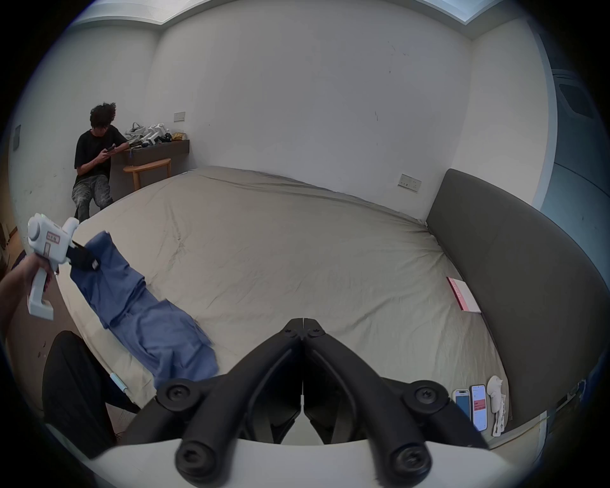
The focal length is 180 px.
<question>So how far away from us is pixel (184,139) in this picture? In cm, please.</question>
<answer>130.6 cm</answer>
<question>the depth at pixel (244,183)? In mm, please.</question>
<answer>1127 mm</answer>
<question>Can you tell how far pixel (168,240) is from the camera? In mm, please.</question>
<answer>533 mm</answer>
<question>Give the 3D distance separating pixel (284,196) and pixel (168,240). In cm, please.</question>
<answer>70.1 cm</answer>
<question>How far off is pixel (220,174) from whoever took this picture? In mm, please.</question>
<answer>1223 mm</answer>
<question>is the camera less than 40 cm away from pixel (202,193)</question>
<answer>no</answer>
